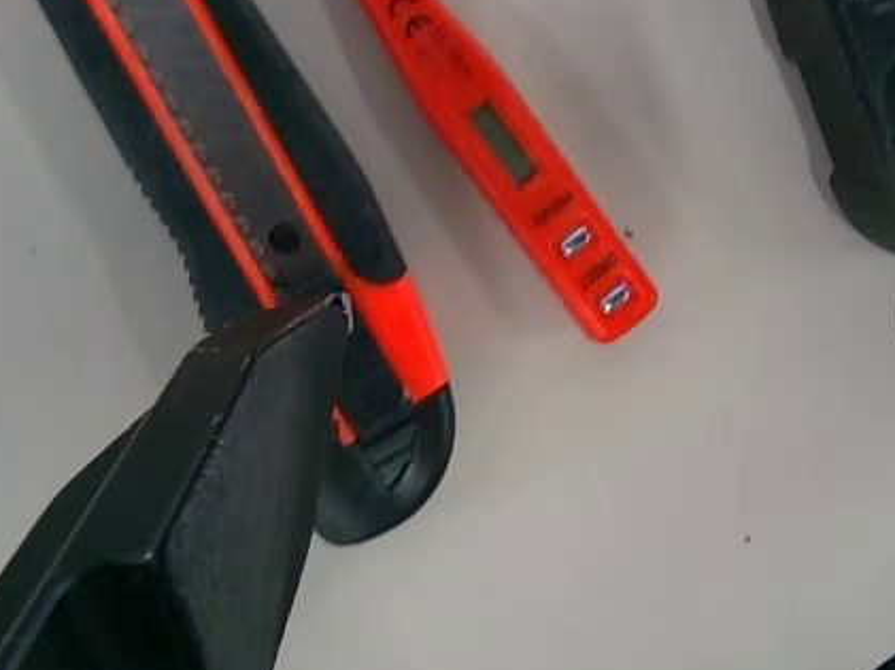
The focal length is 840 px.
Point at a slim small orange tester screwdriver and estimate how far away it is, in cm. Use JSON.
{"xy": [468, 120], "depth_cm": 16.0}
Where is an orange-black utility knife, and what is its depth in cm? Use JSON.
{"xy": [203, 128], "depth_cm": 14.3}
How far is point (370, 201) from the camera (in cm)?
15.6
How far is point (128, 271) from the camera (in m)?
0.150
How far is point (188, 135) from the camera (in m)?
0.142
